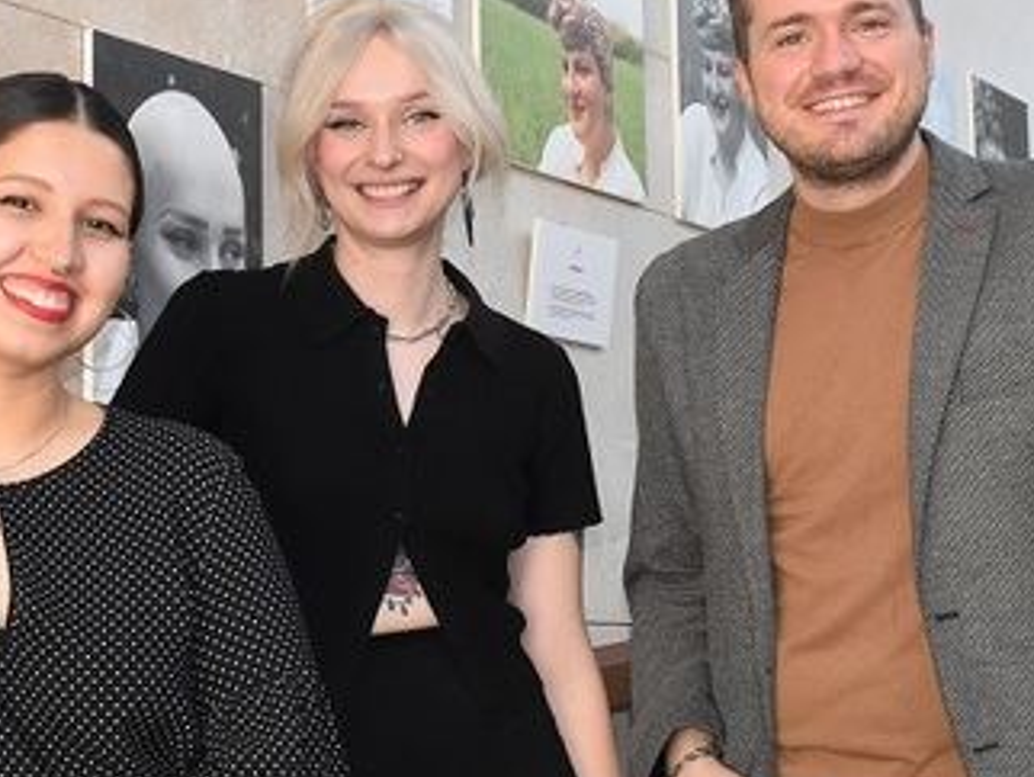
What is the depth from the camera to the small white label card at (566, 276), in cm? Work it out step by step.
Edges: (572, 225), (572, 346)
Real size across the view ~ 22.0 cm
Apparent size = 346 - 225 = 121 px
Focal length ~ 2070 px
Distance from the camera = focal length * real size / apparent size = 2070 * 22.0 / 121 = 376.4 cm
